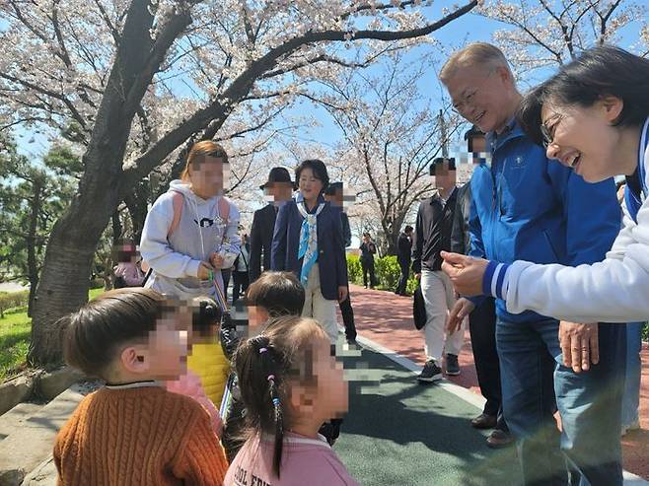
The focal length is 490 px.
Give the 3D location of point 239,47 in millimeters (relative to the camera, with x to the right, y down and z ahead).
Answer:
(-1653, -3784, 9539)

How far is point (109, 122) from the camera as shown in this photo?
15.9ft

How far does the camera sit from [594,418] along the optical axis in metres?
1.60

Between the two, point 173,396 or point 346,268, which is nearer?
point 173,396

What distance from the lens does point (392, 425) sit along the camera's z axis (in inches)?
131

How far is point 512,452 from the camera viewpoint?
285 centimetres

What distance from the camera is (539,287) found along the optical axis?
3.61 ft

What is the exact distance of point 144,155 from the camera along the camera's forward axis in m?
5.34

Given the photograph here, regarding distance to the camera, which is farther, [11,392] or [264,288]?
[11,392]

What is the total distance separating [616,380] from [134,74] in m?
4.99

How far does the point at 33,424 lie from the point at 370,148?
53.4 feet

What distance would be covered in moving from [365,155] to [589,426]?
55.6 feet

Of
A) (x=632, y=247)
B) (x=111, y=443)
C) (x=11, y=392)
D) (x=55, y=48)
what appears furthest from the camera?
(x=55, y=48)

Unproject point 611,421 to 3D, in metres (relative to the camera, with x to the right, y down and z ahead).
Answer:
(0.93, 0.58, 1.60)

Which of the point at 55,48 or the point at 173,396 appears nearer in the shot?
the point at 173,396

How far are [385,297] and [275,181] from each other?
952cm

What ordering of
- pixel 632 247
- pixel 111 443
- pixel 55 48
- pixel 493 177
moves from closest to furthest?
1. pixel 632 247
2. pixel 111 443
3. pixel 493 177
4. pixel 55 48

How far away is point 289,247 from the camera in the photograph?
152 inches

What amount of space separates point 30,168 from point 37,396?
505 inches

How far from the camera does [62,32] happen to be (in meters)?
10.5

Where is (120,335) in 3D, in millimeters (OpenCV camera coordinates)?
(-580, 264, 1402)

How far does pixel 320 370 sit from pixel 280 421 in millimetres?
161

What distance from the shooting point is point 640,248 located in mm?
981
